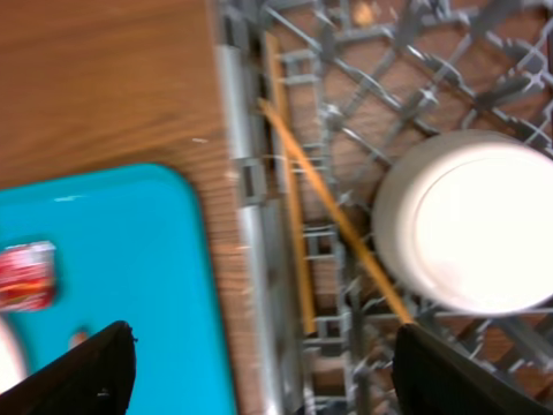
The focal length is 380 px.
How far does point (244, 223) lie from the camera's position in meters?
0.227

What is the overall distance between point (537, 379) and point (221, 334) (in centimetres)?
25.6

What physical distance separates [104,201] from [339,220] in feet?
0.741

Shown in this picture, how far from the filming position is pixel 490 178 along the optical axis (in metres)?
0.200

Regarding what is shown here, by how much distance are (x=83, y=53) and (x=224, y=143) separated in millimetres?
165

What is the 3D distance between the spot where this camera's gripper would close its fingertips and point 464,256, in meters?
0.155

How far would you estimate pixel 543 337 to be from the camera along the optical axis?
0.939 ft

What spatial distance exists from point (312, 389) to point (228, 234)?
153mm

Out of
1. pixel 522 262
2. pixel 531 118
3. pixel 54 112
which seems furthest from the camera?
pixel 54 112

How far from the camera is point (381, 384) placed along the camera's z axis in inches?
12.46

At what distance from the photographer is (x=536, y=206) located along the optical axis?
0.653 ft

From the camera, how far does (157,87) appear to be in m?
0.335

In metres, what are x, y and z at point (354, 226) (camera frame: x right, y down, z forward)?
(0.063, 0.016, 0.309)

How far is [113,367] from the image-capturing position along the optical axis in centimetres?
8.1

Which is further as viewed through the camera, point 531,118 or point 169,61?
point 169,61

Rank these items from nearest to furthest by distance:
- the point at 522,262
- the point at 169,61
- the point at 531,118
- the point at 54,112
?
the point at 522,262, the point at 531,118, the point at 169,61, the point at 54,112

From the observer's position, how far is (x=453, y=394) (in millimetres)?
68

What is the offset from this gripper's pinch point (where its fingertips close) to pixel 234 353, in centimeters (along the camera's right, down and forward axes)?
(-3.6, 10.1, 25.1)

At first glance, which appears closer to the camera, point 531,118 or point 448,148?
point 448,148

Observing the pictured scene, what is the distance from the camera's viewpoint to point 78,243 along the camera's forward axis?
1.195 feet

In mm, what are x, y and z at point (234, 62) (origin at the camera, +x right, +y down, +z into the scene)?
(-25, -86, 221)

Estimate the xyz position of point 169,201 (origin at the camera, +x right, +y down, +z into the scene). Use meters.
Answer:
(-0.098, -0.006, 0.340)

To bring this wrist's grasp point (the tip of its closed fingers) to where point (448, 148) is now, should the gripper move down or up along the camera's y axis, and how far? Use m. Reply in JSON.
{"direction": "up", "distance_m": 0.068}

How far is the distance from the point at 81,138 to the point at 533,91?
15.05 inches

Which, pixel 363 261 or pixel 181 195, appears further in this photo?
pixel 181 195

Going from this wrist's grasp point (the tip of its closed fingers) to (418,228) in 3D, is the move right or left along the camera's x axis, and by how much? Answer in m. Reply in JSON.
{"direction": "right", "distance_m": 0.082}

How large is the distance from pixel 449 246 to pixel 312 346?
158 mm
